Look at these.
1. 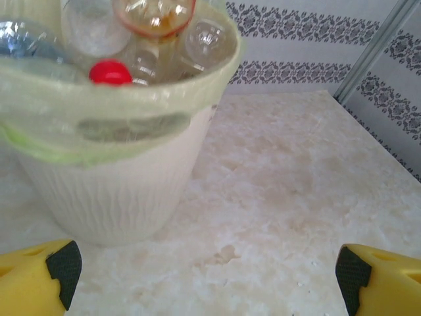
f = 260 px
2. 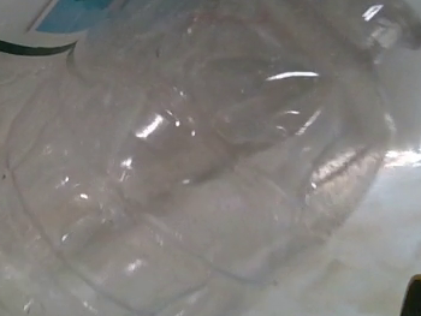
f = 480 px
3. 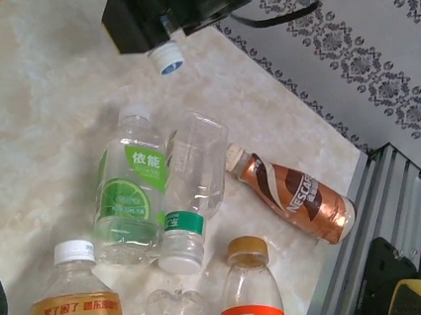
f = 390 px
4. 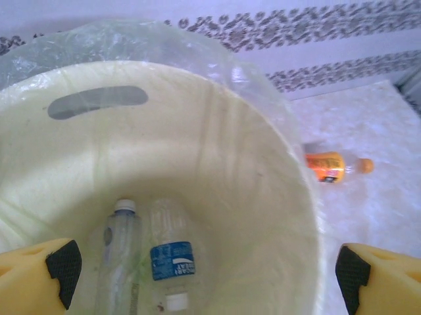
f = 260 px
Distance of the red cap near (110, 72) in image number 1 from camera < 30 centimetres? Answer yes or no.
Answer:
Yes
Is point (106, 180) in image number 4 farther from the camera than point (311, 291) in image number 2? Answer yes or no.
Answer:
Yes
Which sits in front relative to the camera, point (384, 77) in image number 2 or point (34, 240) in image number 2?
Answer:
Point (384, 77) in image number 2
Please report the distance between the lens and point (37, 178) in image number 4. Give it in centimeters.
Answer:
Approximately 25 centimetres
